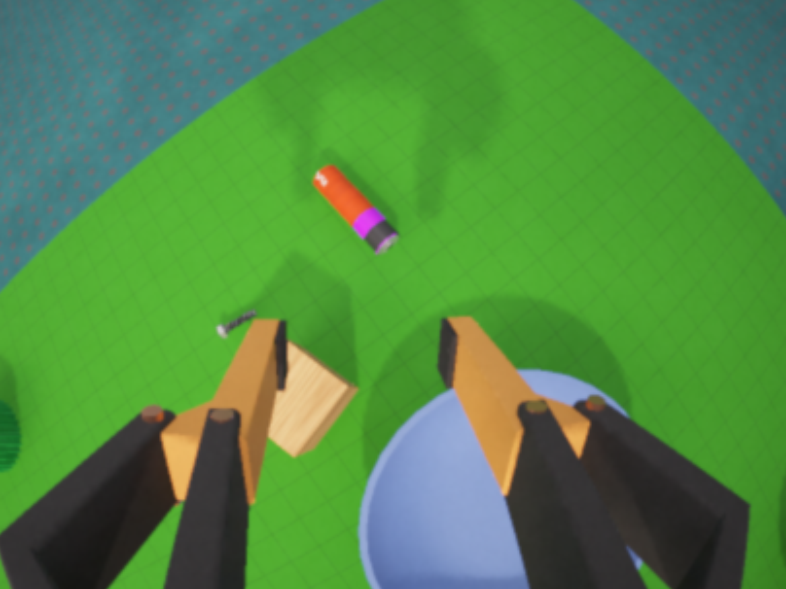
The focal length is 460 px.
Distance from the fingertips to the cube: 4.3 centimetres.
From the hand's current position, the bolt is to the left.
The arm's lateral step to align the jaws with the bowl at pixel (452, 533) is 4.3 centimetres right.
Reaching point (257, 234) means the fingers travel 4.9 centimetres left, 1.7 centimetres up and 9.8 centimetres forward.
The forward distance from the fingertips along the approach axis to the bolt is 7.1 centimetres.
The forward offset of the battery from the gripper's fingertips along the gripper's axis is 8.0 centimetres.
